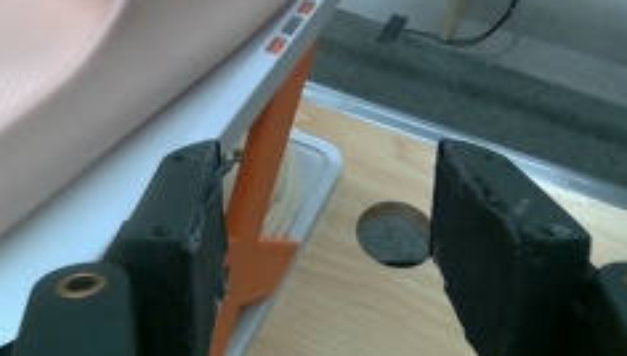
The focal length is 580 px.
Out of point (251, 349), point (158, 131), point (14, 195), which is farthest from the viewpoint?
point (251, 349)

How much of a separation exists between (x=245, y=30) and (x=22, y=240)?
0.304 ft

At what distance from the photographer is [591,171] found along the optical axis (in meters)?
1.270

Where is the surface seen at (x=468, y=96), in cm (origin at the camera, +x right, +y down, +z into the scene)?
(37.1, -19.6, 140.5)

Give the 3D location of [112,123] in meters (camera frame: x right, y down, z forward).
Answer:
(-0.054, -0.015, 0.152)

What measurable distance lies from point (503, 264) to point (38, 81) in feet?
0.402

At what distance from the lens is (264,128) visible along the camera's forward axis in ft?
0.687

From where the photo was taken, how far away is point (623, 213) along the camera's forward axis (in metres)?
0.383

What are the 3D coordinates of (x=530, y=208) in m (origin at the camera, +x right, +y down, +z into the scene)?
(0.029, 0.004, 0.079)

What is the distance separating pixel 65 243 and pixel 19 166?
23mm

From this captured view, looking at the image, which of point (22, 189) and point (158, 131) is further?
point (158, 131)

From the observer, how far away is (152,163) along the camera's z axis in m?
0.161

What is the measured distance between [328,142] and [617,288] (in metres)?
0.327

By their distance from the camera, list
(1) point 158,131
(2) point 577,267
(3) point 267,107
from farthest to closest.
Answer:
(3) point 267,107, (1) point 158,131, (2) point 577,267

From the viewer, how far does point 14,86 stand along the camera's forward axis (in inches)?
5.60

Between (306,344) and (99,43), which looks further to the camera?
(306,344)

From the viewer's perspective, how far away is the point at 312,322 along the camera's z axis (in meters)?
0.320

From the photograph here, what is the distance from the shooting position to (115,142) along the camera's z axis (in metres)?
0.160

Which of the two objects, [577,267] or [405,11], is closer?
[577,267]

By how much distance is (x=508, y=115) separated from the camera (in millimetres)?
1371

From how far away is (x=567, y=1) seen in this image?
1.694 metres

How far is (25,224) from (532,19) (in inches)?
66.63

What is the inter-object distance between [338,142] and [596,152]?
1.083m
